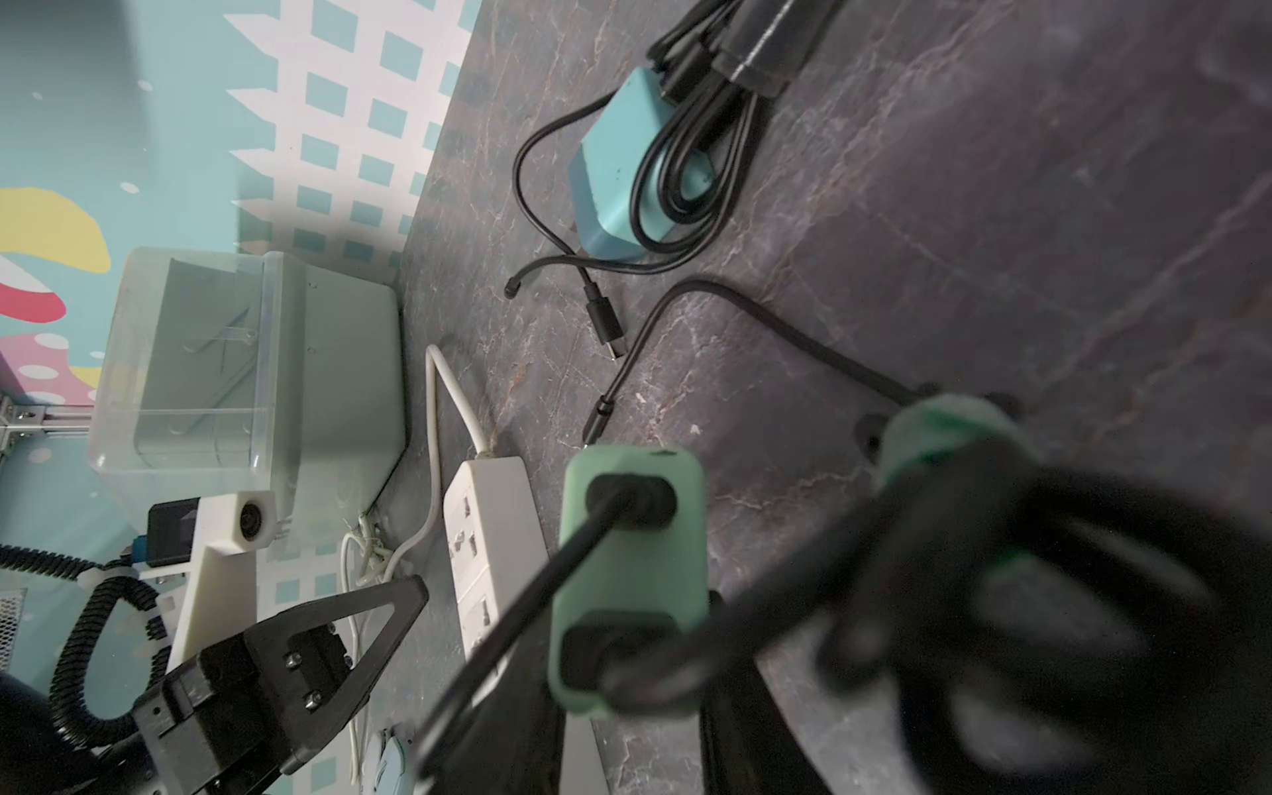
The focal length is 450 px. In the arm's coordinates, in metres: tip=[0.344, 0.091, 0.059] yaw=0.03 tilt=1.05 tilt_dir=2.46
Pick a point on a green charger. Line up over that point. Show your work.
Green charger: at (607, 600)
Spot straight below the gripper: (770, 594)
Offset right in the picture ≈ 0.013 m, ignoring height (the point only appears left of the landing spot because of the viewpoint)
Offset up in the picture ≈ 0.013 m
Picture right, in the arm's axes = (cos(yaw), sin(yaw)) = (cos(0.03), sin(0.03)) = (1.000, 0.030)
Picture up, in the arm's axes = (-sin(yaw), cos(yaw)) = (-0.030, 1.000)
Move = offset right × picture right + offset up × picture up = 0.013 × (1.000, 0.030) + 0.013 × (-0.030, 1.000) = (0.013, 0.013) m
Target = tip + move = (0.344, 0.091) + (0.013, 0.013) = (0.357, 0.104) m
Distance to move = √(0.013² + 0.013²) = 0.018 m
Lined up before the move (within 0.02 m)? 0.018 < 0.02, so yes
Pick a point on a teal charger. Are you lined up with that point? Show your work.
Teal charger: at (638, 111)
Spot straight below the gripper: (770, 594)
Offset right in the picture ≈ -0.021 m
Offset up in the picture ≈ 0.137 m
Picture right, in the arm's axes = (cos(yaw), sin(yaw)) = (cos(0.03), sin(0.03)) = (1.000, 0.030)
Picture up, in the arm's axes = (-sin(yaw), cos(yaw)) = (-0.030, 1.000)
Move = offset right × picture right + offset up × picture up = -0.021 × (1.000, 0.030) + 0.137 × (-0.030, 1.000) = (-0.025, 0.136) m
Target = tip + move = (0.344, 0.091) + (-0.025, 0.136) = (0.319, 0.227) m
Distance to move = √((-0.025)² + 0.136²) = 0.138 m
Lined up (within 0.02 m)? 0.138 ≥ 0.02, so no
